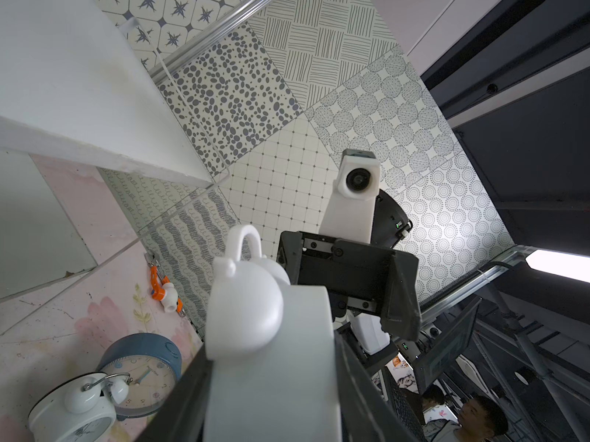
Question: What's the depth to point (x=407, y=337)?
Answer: 16.9 cm

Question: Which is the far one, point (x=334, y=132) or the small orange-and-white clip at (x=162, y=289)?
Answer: point (x=334, y=132)

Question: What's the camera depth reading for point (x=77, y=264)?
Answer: 25.6 cm

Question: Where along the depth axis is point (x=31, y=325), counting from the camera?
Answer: 32.6 cm

